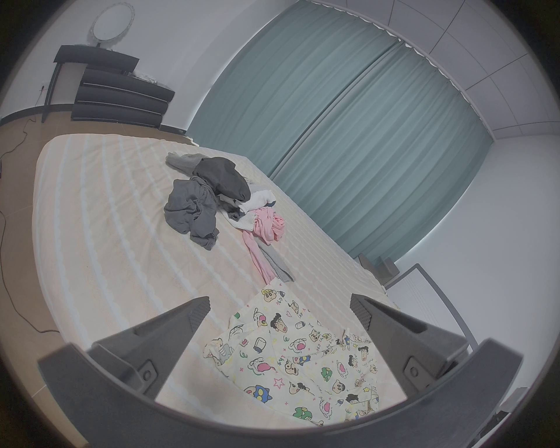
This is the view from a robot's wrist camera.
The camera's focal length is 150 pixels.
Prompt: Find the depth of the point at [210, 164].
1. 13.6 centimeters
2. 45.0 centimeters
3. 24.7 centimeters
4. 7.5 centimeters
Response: 2. 45.0 centimeters

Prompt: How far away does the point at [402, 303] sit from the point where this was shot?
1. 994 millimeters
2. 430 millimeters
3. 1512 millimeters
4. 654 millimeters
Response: 1. 994 millimeters

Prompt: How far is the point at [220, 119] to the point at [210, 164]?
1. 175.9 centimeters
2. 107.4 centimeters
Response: 1. 175.9 centimeters

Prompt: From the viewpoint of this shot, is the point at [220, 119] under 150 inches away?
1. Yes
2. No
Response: 1. Yes

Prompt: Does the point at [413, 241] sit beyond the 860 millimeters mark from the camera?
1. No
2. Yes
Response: 2. Yes

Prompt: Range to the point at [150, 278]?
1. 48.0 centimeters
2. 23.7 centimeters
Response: 2. 23.7 centimeters

